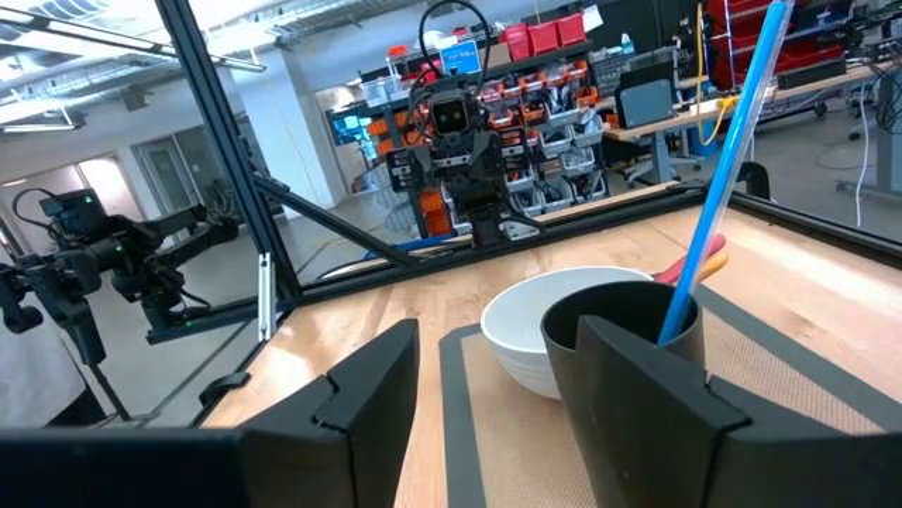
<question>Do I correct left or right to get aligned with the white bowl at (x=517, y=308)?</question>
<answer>Right</answer>
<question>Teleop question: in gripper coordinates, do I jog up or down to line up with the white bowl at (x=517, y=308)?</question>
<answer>Down</answer>
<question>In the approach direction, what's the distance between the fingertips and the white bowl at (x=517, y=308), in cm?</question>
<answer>29.4cm</answer>
